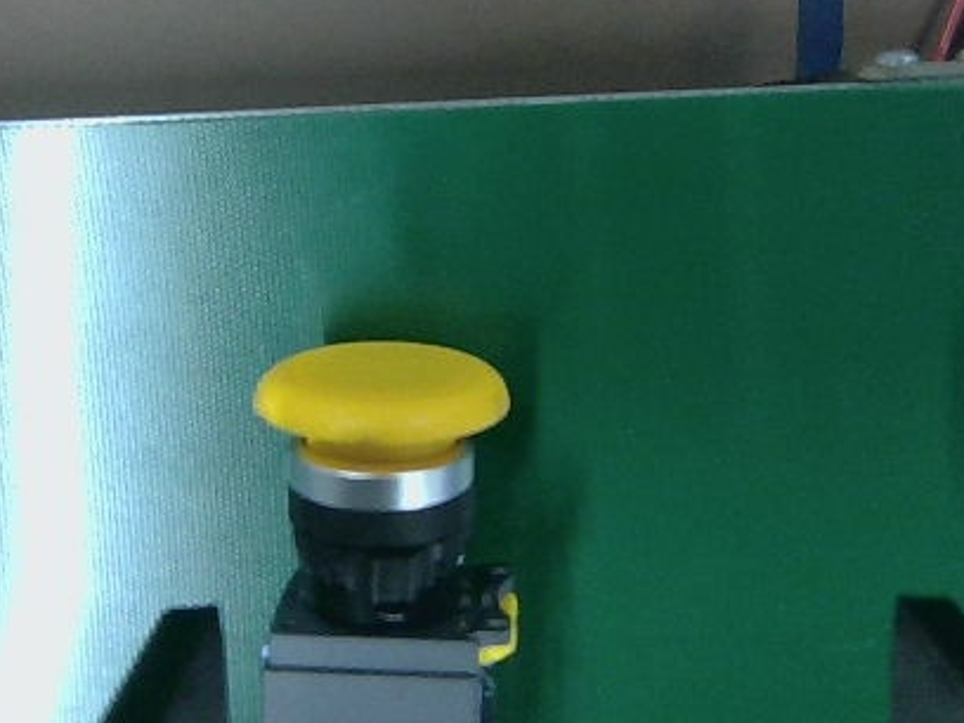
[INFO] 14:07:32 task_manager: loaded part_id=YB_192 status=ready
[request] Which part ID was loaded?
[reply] The loaded part ID was YB_192.
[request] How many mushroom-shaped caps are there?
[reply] One
[request] Say how the jaws should travel, in their own frame, to arrive at the yellow-capped black push-button at column 381, row 494. Report lengths in millimeters. Count right and down and forward as positive.
[reply] (-25, -17, +8)
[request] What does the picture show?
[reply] A push-button with a yellow mushroom-shaped cap, a silver ring and a black and grey body lies on a green surface, with dark gripper fingers at the bottom edges.
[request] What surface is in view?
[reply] A shiny green surface
